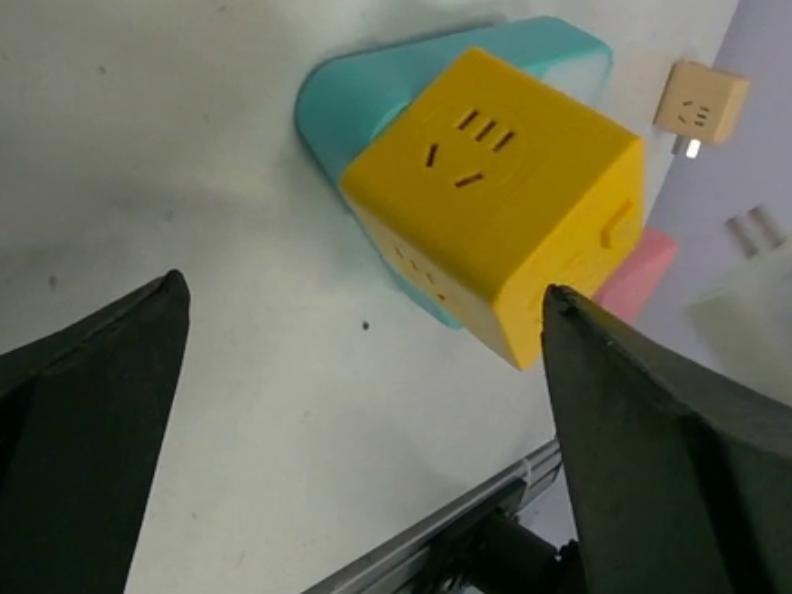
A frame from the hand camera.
Camera's view: is rightward or leftward the way to push the yellow cube at pixel column 496, row 193 so it ends up touching the plug at pixel column 791, row 326?

rightward

Which side of the yellow cube at pixel column 496, row 193, left or right, should a spoon go if it must sit between the yellow cube at pixel column 496, row 193 and the plug at pixel column 791, row 326 in the picture?

right

A scan reads the image's pixels row by row starting from the top. Which does it reach first, the plug at pixel column 791, row 326 or the yellow cube at pixel column 496, row 193?

the yellow cube

In top-left-origin pixel coordinates, is the y of the yellow cube at pixel column 496, row 193 minus the y of the plug at pixel column 791, row 326 positive or negative?

negative

